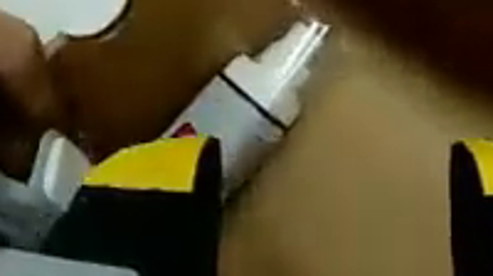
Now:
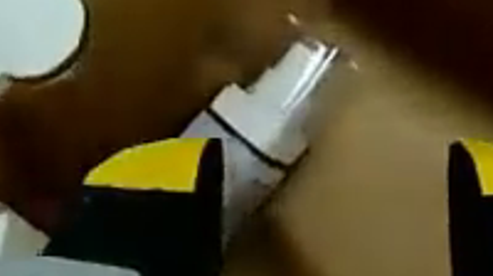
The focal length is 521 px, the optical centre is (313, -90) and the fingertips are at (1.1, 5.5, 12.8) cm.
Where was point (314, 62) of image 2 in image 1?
[309, 36]
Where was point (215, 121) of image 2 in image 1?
[227, 85]
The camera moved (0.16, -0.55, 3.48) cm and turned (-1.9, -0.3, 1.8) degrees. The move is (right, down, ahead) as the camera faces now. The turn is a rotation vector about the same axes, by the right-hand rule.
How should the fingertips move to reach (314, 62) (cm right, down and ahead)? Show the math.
Match in image 1: (309, 36)
Lens distortion: small
Corrected for the turn = (309, 36) rotated by (1.9, 0.3, -1.8) degrees = (315, 18)
Disparity in y = 18 − 62 = -44 px
Pixels from centre = 18 − (-90) = 108 px
Depth = (focal length × move down − pixels from centre × move ahead) / disparity = (521 × (-0.55) − 108 × 3.48) / (-44) = (-286.55 − 375.84) / (-44) = -662.39 / (-44) = 15.1 cm
Right of the camera ≈ 0.0 cm
Down from the camera ≈ 4.6 cm
Offset = (right, down, depth) − fingertips = (0.0, 4.6, 15.1) − (1.1, 5.5, 12.8) = (-1.1, -0.9, 2.3) cm
Between the fingers? no
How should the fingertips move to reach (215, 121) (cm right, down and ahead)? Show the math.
Match in image 1: (227, 85)
Lens distortion: too large to triangulate
Estimated depth ≈ 14.7 cm
Right of the camera ≈ -3.0 cm
Down from the camera ≈ 6.4 cm
Offset = (right, down, depth) − fingertips = (-3.0, 6.4, 14.7) − (1.1, 5.5, 12.8) = (-4.1, 0.9, 1.9) cm
Between the fingers? no
